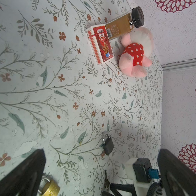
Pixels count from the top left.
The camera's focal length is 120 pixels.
<question>In this image, is the dark grey padlock at [108, 145] less than 20 centimetres from the tips of the fingers?
Options: No | Yes</question>
<answer>No</answer>
